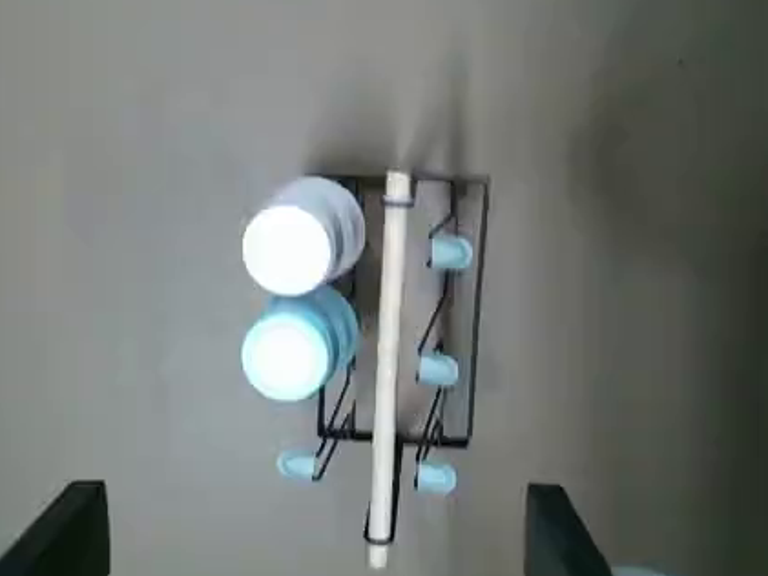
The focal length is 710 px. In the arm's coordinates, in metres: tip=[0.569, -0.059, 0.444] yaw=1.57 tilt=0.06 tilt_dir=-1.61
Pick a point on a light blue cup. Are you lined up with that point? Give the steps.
Light blue cup: pixel (305, 336)
Where the gripper would land: (380, 292)
Gap right in the image: about -0.047 m
Gap up in the image: about -0.029 m
Image right, in the arm's axes = (cos(yaw), sin(yaw)) = (cos(1.57), sin(1.57)) = (0.001, 1.000)
Image up, in the arm's axes = (-sin(yaw), cos(yaw)) = (-1.000, 0.001)
Move = gap right * image right + gap up * image up = -0.047 * (0.001, 1.000) + (-0.029) * (-1.000, 0.001) = (0.029, -0.047) m
Target = tip + move = (0.569, -0.059) + (0.029, -0.047) = (0.598, -0.106) m
Distance to move = sqrt(0.029^2 + (-0.047)^2) = 0.055 m
Lined up (within 0.02 m)? 0.055 >= 0.02, so no
